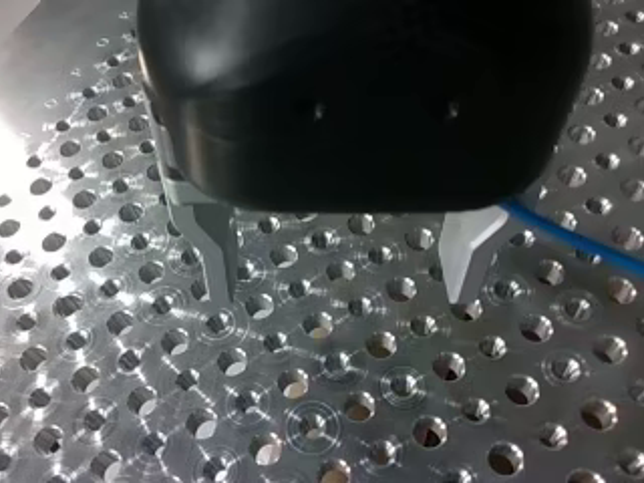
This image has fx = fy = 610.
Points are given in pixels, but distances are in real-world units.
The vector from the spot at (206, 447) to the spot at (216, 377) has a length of 0.021 m.
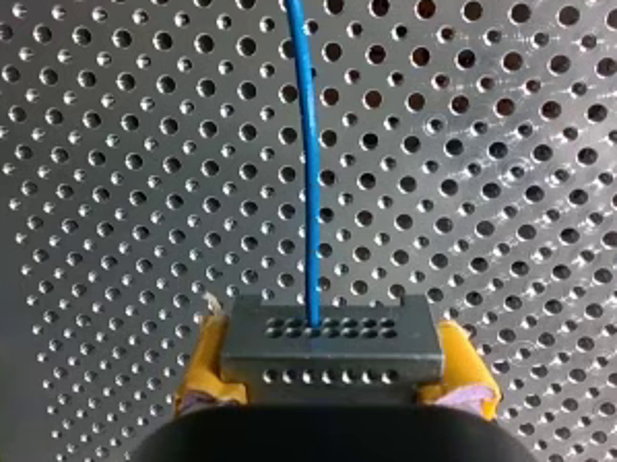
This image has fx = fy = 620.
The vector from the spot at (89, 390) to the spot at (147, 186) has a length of 0.147 m.
